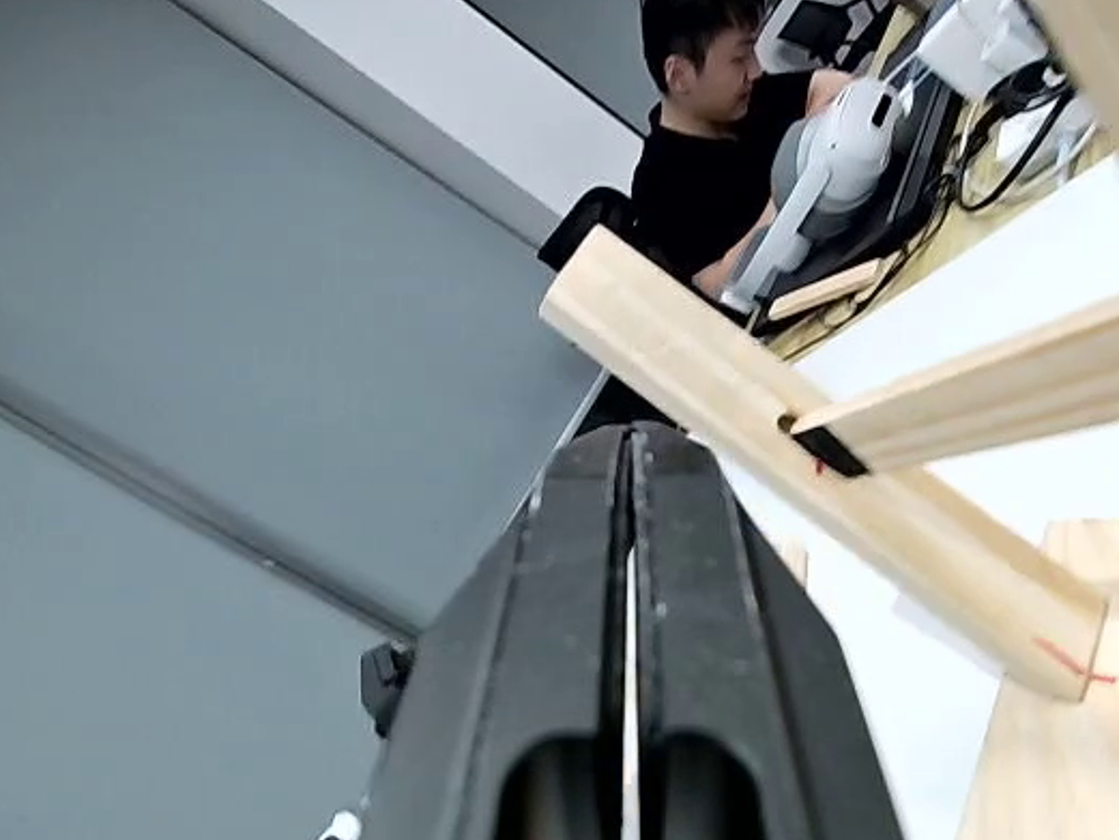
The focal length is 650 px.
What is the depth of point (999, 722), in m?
0.223
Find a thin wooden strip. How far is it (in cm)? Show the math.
Location: (681, 353)
Endpoints: (564, 271), (1091, 660)
Size in the image = sqrt((1091 - 564)**2 + (660 - 271)**2) = 655 px
Real size ~ 21.2 cm
Distance from the camera = focal length * real size / size in the image = 650 * 21.2 / 655 = 21.0 cm
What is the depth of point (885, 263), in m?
0.618
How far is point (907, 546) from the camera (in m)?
0.212
